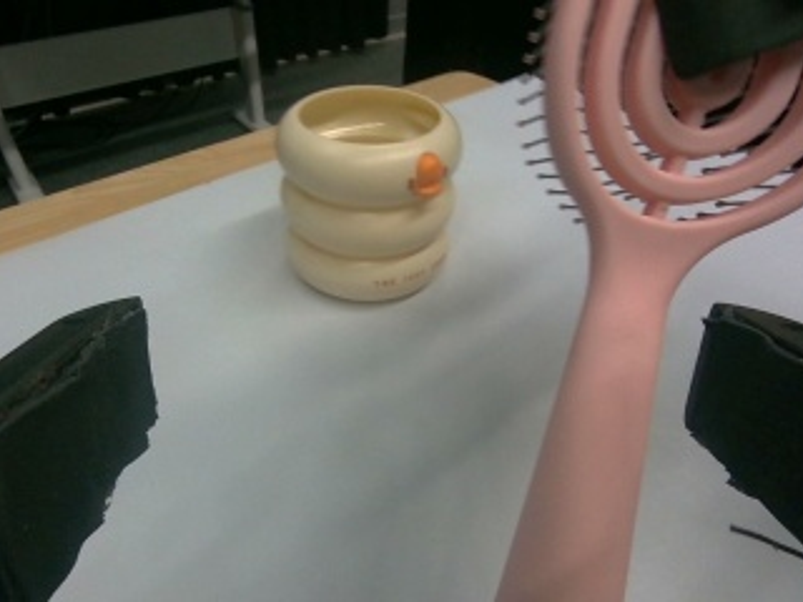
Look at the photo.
Q1. Is the cream ribbed container's width under 22cm? (Y/N)
A1. Y

Q2. Is the cream ribbed container farther from the camera than the hairbrush located at x=668, y=144, or is it the other way around?
A2. the cream ribbed container

Q3. Can you estimate how far the cream ribbed container located at x=355, y=234 is from the hairbrush located at x=668, y=144?
A3. 18.5cm

